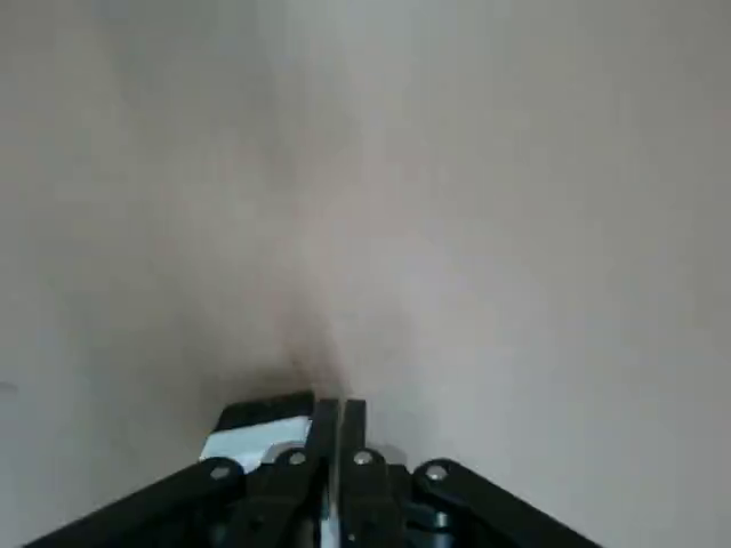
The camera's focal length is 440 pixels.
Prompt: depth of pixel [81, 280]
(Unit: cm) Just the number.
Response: 30.5

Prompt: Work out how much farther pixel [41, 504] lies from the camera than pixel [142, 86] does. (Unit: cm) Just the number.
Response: 7.8

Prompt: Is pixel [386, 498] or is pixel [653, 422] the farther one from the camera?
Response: pixel [653, 422]

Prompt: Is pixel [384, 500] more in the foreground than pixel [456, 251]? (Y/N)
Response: Y

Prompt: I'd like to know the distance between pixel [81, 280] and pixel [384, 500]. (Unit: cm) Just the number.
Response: 29.9

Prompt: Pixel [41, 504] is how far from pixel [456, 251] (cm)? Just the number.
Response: 38.2

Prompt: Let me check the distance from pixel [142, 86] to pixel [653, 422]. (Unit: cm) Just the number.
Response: 44.9

